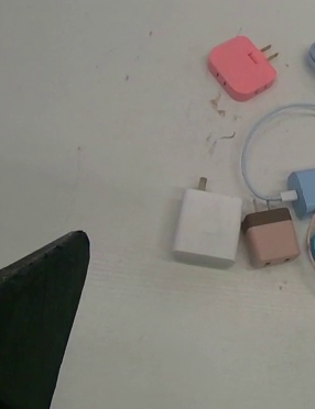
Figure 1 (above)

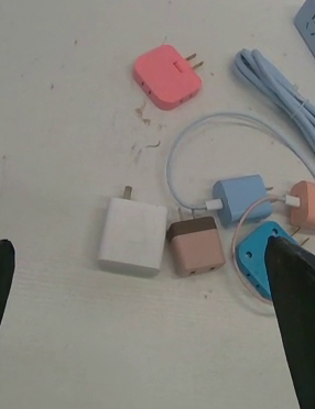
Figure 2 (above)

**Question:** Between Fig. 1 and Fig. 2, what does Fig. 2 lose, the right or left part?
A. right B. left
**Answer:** B

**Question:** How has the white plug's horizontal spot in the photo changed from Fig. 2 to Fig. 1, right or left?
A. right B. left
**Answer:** A

